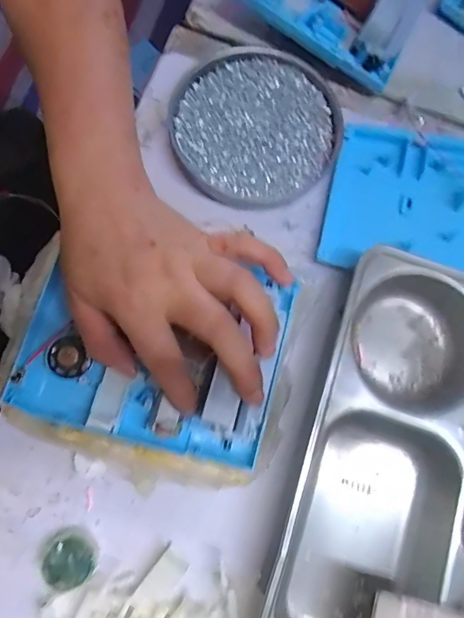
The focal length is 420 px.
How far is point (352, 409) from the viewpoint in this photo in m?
0.289

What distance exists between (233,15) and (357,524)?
0.428 metres

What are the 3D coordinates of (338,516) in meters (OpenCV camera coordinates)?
(0.075, 0.146, 0.298)

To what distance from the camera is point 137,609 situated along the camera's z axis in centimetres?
27.2

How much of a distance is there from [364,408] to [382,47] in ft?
0.937

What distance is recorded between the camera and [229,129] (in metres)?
0.350

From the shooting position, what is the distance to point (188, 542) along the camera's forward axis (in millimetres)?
292

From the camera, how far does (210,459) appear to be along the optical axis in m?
0.267

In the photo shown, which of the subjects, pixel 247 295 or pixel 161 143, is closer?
pixel 247 295

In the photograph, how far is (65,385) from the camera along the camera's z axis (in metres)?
0.271

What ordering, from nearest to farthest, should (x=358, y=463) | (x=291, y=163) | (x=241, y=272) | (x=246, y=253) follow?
1. (x=241, y=272)
2. (x=246, y=253)
3. (x=358, y=463)
4. (x=291, y=163)

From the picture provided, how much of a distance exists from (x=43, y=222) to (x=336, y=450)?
0.297 m

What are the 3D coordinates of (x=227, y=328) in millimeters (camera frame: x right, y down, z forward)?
(-3, 10, 220)

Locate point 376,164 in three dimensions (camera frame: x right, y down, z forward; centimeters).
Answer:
(12.1, -12.1, 35.5)

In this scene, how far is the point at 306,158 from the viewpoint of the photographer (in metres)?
0.348

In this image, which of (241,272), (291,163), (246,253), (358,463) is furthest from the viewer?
(291,163)

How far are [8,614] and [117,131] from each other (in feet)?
1.039

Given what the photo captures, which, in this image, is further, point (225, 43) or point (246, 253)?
point (225, 43)

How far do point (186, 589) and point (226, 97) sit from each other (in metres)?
0.375

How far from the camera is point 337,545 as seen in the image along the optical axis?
29.5 centimetres

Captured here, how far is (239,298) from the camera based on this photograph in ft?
0.751

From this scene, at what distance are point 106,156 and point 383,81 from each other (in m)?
0.252

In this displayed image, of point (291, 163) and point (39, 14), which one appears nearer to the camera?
point (39, 14)
